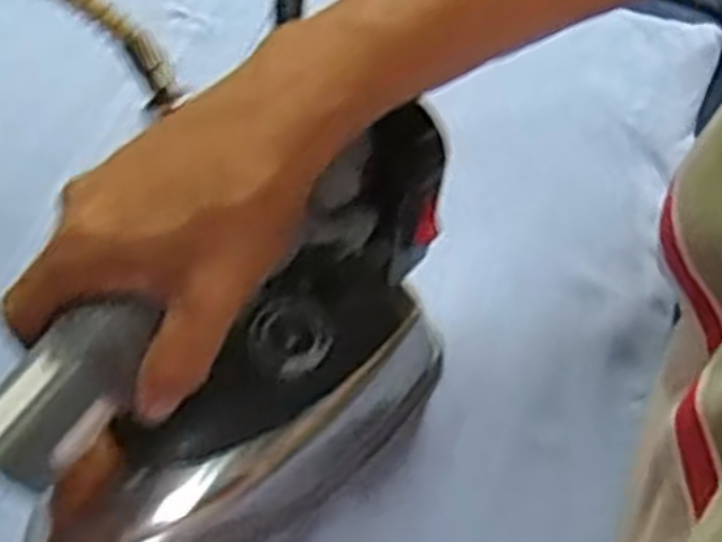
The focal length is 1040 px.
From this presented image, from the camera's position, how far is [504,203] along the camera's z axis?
1.711 feet

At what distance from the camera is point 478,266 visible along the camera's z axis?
495 millimetres

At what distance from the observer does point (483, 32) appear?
0.345 m

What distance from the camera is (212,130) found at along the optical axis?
322 mm

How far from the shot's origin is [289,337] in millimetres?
396

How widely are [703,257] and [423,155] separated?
0.122 meters

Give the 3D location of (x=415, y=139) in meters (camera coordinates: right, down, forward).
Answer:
(0.021, -0.051, 0.400)

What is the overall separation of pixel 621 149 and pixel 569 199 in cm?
5.0

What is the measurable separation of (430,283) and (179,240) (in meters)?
0.191

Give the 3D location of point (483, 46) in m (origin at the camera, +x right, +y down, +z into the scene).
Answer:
(0.042, -0.078, 0.352)

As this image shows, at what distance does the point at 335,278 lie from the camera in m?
0.402

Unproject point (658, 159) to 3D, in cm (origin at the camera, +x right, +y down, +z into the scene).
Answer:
(15.9, -6.0, 54.5)

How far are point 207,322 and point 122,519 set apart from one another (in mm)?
121

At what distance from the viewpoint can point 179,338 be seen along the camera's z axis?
12.85 inches

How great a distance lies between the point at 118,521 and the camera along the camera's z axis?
406 mm

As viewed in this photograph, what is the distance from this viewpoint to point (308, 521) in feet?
1.376
